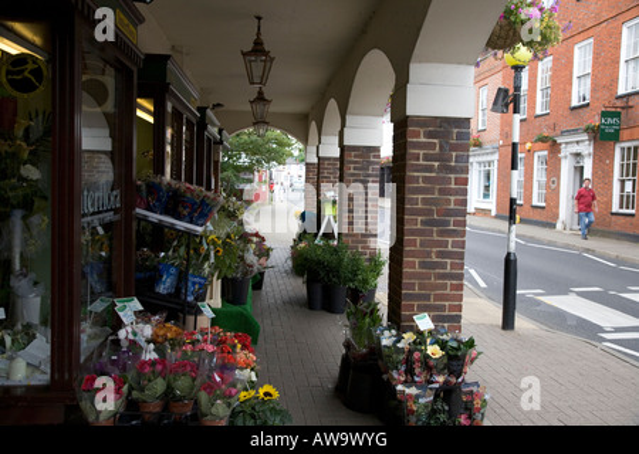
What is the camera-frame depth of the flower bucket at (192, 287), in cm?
395.3
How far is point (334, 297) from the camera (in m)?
6.91
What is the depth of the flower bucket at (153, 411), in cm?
250.8
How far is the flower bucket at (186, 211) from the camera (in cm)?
375.8
